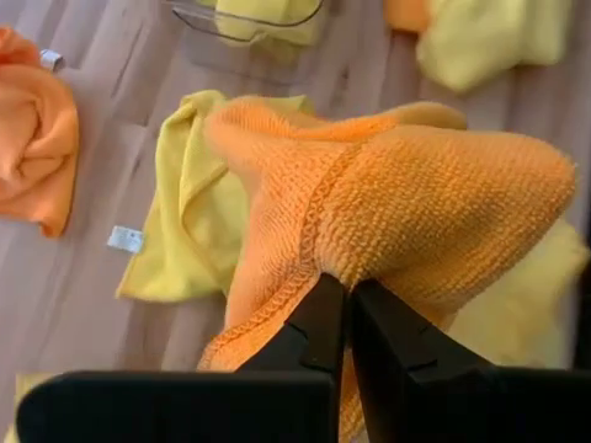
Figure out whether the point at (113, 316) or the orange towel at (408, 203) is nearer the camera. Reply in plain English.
Of the orange towel at (408, 203) and the point at (113, 316), the shallower in depth is the orange towel at (408, 203).
